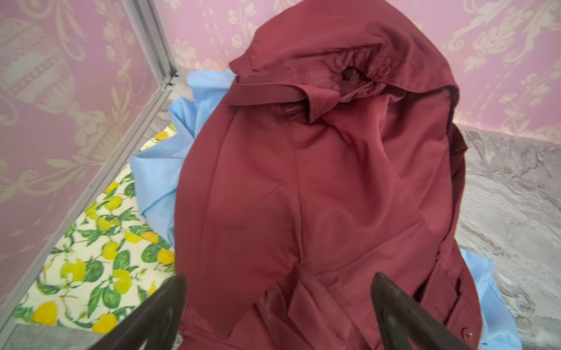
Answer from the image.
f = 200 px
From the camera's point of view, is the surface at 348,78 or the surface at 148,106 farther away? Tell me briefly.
The surface at 148,106, I'd say.

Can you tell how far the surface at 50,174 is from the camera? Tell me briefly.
Looks like 26.7 centimetres.

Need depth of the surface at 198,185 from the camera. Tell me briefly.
Close to 18.2 centimetres.

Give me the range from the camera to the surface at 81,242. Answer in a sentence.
It's roughly 21.5 centimetres from the lens.

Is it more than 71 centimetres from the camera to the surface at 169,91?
No.

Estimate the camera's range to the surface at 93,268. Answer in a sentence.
The surface at 93,268 sits about 20.7 centimetres away.

